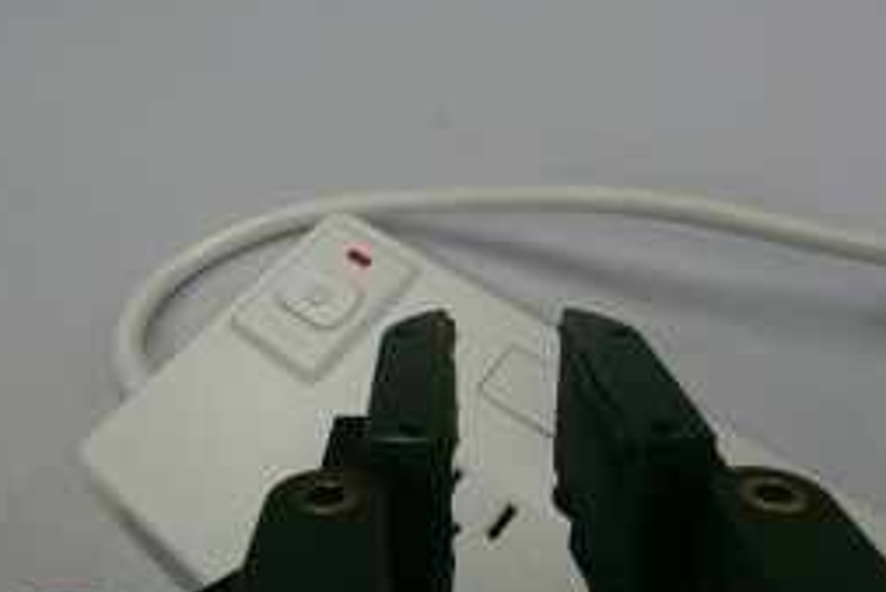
(1) is the square power button at (313,310) over 80 mm wide
Answer yes or no.
Solution: No.
(2) Could you estimate how far the square power button at (313,310) is from the camera?
Solution: 174 mm.
